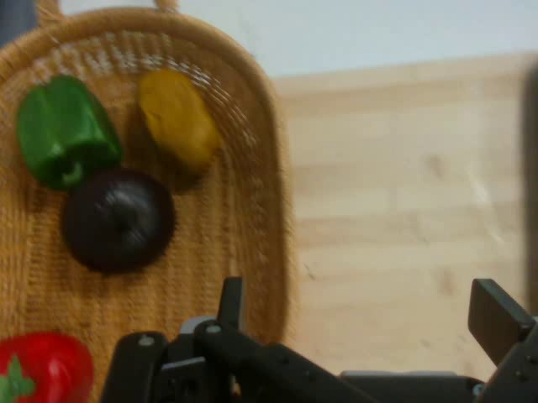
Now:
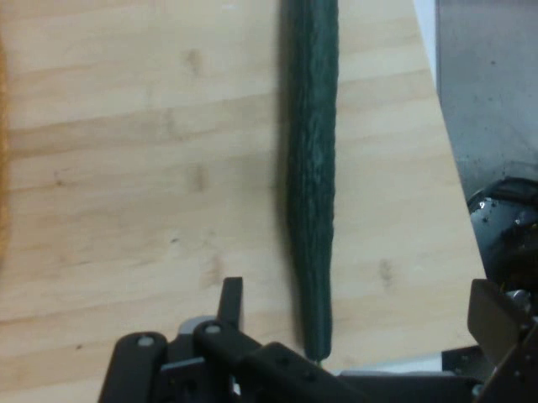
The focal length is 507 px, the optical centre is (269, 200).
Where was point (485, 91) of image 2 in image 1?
out of view
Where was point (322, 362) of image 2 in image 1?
out of view
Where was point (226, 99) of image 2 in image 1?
[470, 204]
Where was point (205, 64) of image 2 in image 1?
[447, 168]
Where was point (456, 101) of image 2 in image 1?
out of view
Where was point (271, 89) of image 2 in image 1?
[516, 196]
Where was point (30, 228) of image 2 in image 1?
hidden
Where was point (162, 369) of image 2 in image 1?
on the gripper
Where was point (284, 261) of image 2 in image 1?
out of view
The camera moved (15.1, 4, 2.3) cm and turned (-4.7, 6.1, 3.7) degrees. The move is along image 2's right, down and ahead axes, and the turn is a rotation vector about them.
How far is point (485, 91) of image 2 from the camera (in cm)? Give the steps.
Same point in image 1: out of view, so can't triangulate
Depth ≈ 109.5 cm
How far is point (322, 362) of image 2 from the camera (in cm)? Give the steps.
Same point in image 1: out of view, so can't triangulate
Depth ≈ 36.2 cm
